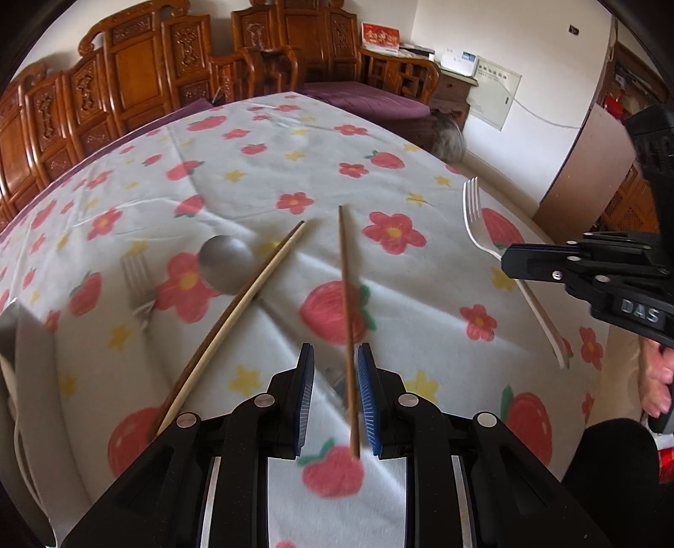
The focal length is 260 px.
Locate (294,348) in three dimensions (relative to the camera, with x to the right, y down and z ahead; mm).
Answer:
(-26, 39, 158)

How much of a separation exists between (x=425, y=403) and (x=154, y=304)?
192 mm

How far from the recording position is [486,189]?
133.2 centimetres

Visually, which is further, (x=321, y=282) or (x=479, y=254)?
(x=479, y=254)

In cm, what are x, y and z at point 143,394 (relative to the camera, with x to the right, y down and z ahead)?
(-12.7, 7.1, 12.5)

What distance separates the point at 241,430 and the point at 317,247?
0.537 feet

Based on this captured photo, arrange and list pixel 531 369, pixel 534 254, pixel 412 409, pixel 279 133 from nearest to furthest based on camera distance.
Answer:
pixel 412 409, pixel 534 254, pixel 531 369, pixel 279 133

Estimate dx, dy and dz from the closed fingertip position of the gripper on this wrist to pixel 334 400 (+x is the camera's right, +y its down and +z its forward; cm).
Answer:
(-0.1, 3.2, 1.1)

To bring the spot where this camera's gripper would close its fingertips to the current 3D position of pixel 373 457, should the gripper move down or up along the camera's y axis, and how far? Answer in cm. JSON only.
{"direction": "down", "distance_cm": 6.2}

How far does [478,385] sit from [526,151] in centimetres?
161.3

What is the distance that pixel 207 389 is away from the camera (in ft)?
0.45

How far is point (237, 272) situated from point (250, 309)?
31 mm

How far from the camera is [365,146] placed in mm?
329

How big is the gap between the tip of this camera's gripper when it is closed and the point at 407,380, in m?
0.06

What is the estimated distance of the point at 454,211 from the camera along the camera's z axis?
0.26 metres

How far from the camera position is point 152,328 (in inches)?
5.99

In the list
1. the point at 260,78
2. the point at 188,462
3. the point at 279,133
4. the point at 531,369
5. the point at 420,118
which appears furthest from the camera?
the point at 420,118

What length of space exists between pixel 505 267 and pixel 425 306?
68 mm

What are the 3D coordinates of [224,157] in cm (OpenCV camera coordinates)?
(-14.7, -16.9, 28.8)

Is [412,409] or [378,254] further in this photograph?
[378,254]

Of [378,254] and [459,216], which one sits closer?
[378,254]

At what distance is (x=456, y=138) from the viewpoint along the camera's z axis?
1321 millimetres

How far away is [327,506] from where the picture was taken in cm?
10.4

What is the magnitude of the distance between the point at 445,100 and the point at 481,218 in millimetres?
1445

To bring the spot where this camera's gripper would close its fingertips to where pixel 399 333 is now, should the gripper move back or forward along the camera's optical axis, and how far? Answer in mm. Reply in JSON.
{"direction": "forward", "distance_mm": 40}

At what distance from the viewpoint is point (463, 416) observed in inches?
5.47

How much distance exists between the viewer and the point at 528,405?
14.2 centimetres
